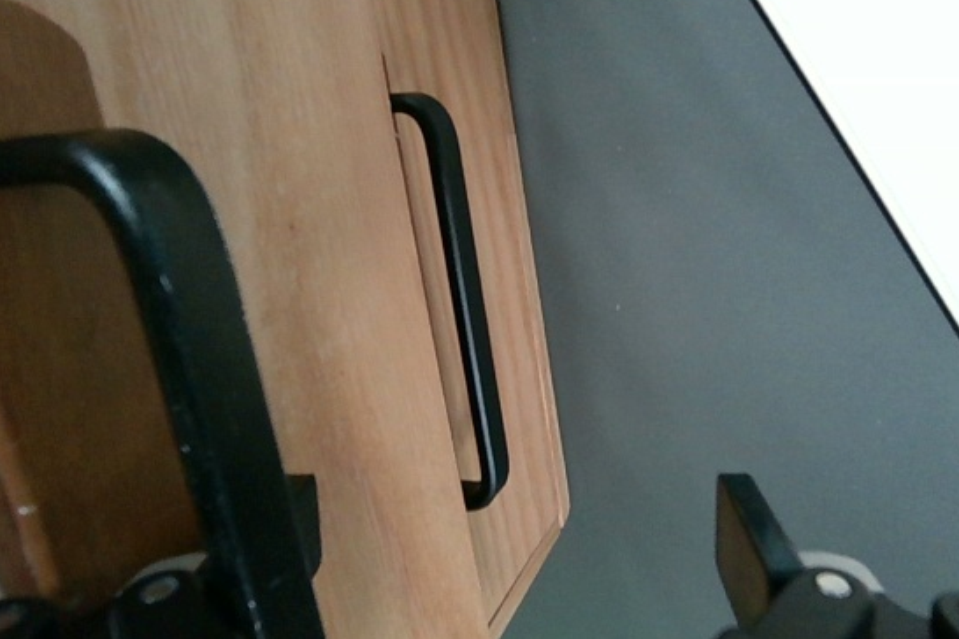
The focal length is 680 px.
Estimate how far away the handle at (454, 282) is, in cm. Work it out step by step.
Physical span ≈ 16.2 cm
Edges: (419, 93), (494, 497)
Span in pixels = √((494 − 419)² + (497 − 93)²) = 411 px
Distance = focal length × physical span ÷ span in pixels = 680 × 16.2 ÷ 411 = 26.8 cm
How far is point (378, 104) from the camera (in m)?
0.200
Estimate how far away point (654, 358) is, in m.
0.380
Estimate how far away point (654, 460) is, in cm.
39.8
